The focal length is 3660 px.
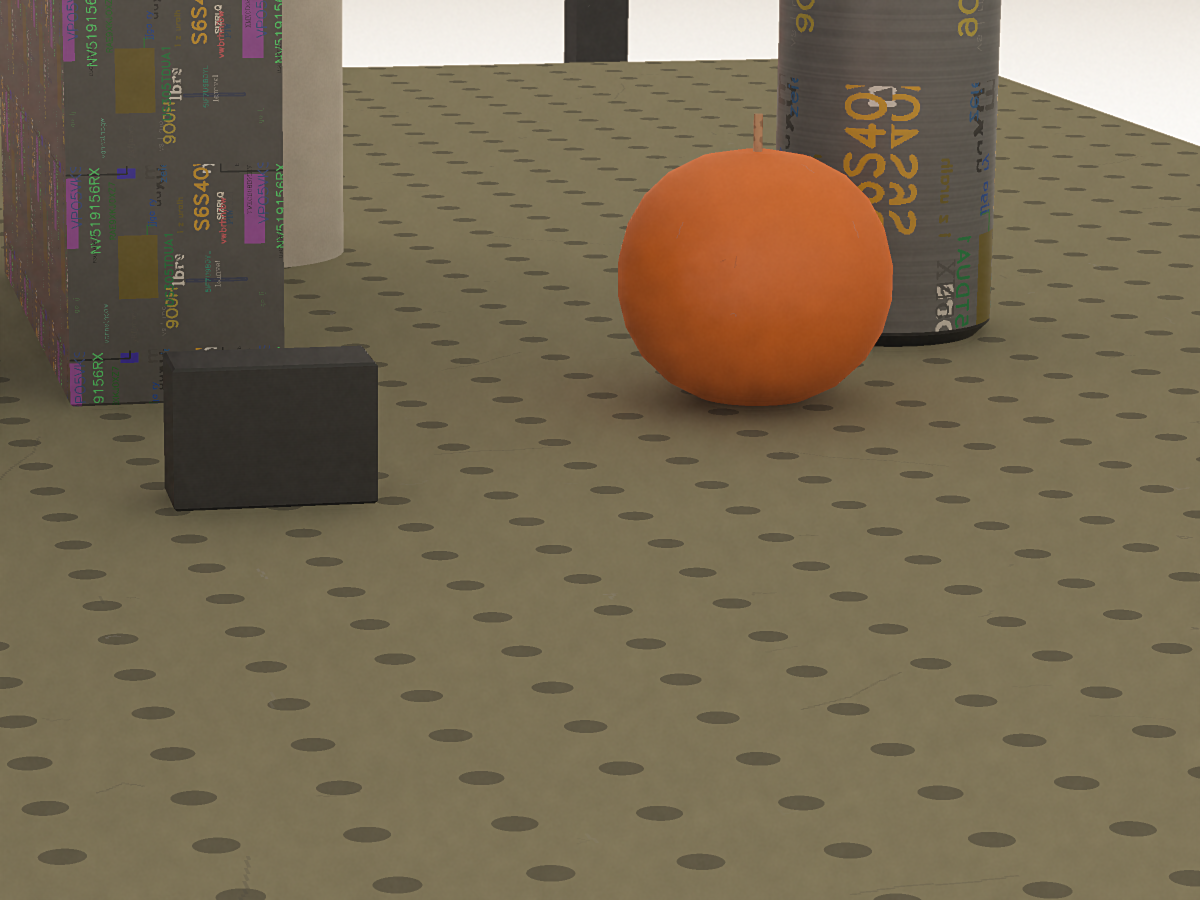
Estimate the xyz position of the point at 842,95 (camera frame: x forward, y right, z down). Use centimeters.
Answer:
(107.0, 7.1, -10.4)

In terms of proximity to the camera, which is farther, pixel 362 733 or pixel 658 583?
pixel 658 583

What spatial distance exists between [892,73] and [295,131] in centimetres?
22.7

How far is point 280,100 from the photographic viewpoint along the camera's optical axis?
3.241 ft

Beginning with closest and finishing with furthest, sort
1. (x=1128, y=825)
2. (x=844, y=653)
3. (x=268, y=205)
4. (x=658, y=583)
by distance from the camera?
(x=1128, y=825)
(x=844, y=653)
(x=658, y=583)
(x=268, y=205)

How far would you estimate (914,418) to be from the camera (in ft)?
3.254

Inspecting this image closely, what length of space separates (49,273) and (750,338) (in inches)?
8.16

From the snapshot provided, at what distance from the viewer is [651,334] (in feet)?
3.229

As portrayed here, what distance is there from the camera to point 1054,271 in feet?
3.986

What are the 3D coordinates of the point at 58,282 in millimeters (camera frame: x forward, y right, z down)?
(1011, -149, -46)

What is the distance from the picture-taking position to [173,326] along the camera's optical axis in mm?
995

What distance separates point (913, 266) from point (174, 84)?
0.233 m

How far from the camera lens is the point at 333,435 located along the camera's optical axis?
2.901 feet

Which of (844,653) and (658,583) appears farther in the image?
(658,583)

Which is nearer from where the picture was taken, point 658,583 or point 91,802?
point 91,802

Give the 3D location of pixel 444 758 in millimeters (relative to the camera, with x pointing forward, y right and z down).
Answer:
(695, -30, 59)

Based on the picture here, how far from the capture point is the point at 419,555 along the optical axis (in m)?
0.843

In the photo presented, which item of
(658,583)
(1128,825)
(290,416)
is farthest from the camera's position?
(290,416)

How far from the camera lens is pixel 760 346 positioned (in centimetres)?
97.1

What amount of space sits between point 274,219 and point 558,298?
0.180 metres

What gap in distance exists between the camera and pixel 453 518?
877 millimetres

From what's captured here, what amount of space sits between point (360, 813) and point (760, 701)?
4.12 inches

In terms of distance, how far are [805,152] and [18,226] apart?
245 millimetres
